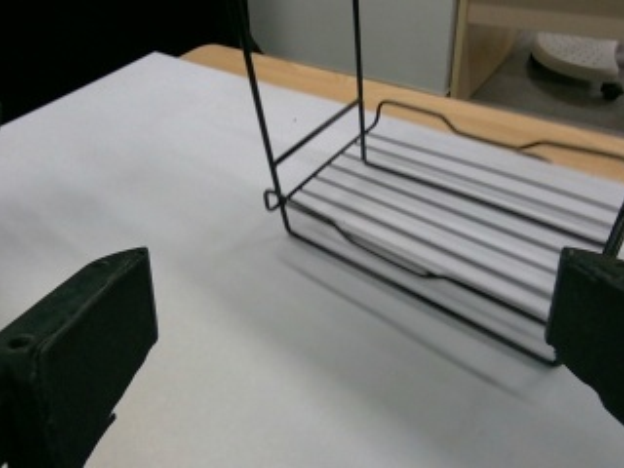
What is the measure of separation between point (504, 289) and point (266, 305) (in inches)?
6.08

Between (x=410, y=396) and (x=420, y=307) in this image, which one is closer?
(x=410, y=396)

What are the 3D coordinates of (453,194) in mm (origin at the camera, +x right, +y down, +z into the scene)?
(113, -32, 338)

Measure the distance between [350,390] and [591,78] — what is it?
5.621 ft

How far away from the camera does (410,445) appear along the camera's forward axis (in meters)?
0.212

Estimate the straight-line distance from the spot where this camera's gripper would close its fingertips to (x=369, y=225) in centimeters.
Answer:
21.7

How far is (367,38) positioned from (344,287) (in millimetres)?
1482

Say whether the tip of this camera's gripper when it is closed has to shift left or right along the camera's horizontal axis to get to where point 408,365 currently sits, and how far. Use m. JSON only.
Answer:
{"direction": "right", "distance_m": 0.046}

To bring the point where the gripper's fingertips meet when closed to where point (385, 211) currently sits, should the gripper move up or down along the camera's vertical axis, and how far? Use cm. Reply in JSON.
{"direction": "up", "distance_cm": 2.4}

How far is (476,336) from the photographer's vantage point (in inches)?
9.83

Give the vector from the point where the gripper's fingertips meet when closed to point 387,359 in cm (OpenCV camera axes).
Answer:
(3.5, 6.7, 13.3)

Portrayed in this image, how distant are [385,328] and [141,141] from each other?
345 mm

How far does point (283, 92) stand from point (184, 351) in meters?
0.343

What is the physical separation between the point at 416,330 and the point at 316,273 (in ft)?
0.258

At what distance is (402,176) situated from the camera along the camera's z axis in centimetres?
36.2

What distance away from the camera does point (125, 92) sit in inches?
22.05

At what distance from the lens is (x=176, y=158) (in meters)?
0.427

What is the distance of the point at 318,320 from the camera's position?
27.1cm

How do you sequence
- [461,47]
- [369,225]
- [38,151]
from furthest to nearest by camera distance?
1. [461,47]
2. [38,151]
3. [369,225]

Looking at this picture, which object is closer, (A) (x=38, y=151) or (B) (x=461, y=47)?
(A) (x=38, y=151)

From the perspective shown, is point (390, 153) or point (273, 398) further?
point (390, 153)

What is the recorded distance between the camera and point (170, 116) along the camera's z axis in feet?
1.626

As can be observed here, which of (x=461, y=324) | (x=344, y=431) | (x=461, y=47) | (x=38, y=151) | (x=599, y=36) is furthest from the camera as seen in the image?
(x=461, y=47)

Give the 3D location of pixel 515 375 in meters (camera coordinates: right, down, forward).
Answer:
(0.111, 0.077, 0.230)

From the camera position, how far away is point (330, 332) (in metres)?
0.263

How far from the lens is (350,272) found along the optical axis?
29.6cm

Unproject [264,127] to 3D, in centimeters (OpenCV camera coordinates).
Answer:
(-3.0, -6.7, 26.8)
